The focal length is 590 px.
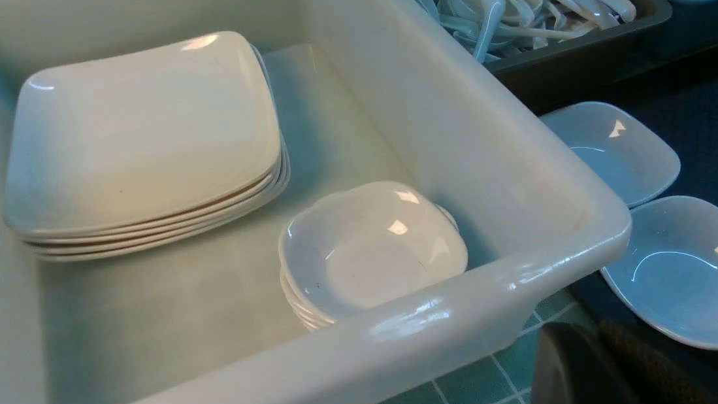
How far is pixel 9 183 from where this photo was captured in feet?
1.639

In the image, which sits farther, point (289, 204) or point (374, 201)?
point (289, 204)

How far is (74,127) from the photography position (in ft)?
1.847

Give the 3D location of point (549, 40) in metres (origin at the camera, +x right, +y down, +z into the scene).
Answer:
(0.184, -0.155, 0.577)

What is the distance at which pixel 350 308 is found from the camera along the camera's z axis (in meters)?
0.421

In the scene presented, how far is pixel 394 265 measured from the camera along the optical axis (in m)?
0.448

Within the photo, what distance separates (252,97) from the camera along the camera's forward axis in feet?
1.869

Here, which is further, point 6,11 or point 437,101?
point 6,11

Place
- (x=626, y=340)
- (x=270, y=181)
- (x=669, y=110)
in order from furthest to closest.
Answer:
1. (x=669, y=110)
2. (x=270, y=181)
3. (x=626, y=340)

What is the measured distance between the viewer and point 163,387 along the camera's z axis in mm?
423

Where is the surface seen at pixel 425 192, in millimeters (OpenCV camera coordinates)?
(60, -9, 534)

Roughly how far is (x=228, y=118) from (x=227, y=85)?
0.161 ft

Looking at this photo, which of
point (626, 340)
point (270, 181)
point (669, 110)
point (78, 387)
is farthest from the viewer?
point (669, 110)

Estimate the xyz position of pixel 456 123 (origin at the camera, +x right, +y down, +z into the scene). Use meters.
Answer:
(0.073, -0.058, 0.444)

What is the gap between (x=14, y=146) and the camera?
0.532 m

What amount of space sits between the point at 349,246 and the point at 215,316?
120mm

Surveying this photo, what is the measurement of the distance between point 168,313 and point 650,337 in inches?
14.01

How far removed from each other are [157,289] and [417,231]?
219 mm

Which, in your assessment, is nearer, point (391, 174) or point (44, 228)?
point (44, 228)

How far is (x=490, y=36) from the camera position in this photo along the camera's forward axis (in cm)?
58.6

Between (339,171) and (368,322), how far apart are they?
0.294m

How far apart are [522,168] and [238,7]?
0.415 m

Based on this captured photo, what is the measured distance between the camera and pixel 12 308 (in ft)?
1.431
